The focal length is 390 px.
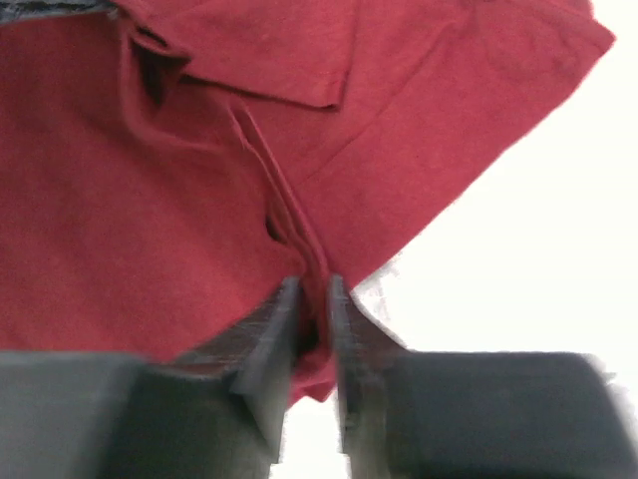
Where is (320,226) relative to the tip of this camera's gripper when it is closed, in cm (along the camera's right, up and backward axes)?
(0.2, 2.5, -7.1)

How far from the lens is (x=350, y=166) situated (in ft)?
0.732

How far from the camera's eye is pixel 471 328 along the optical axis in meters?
0.250

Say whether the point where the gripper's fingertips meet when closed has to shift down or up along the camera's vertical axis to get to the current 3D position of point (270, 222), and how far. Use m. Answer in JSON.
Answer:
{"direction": "up", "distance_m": 0.027}

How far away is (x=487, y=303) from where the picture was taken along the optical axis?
0.819 ft

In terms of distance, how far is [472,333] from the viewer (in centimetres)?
25.1

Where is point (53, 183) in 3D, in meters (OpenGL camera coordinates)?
(-0.149, 0.030, -0.211)

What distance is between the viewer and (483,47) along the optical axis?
0.731 ft

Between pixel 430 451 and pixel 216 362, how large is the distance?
51 mm

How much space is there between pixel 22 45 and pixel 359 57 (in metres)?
0.180

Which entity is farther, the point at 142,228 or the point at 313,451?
the point at 313,451

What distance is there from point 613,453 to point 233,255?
0.665ft

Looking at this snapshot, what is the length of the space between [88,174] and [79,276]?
0.056m

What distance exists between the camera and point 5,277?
20.8 centimetres

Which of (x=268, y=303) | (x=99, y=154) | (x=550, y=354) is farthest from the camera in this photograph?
(x=99, y=154)

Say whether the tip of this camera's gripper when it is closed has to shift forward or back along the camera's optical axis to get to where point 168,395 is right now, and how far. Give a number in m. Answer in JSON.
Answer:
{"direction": "back", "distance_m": 0.111}

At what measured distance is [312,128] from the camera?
0.222 meters

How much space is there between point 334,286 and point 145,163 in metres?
0.142

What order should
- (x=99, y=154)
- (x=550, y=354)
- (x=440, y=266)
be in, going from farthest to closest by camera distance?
(x=440, y=266) > (x=99, y=154) > (x=550, y=354)

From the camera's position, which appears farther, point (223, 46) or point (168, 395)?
point (223, 46)

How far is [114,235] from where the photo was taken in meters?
0.213

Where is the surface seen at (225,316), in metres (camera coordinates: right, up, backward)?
(-0.056, -0.044, -0.216)

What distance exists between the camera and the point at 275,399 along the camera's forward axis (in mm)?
86

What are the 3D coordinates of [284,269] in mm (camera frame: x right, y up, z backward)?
(-24, -18, -220)

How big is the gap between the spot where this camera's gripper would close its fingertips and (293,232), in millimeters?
73

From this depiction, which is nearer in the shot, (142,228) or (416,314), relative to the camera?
(142,228)

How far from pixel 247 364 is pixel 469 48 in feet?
0.730
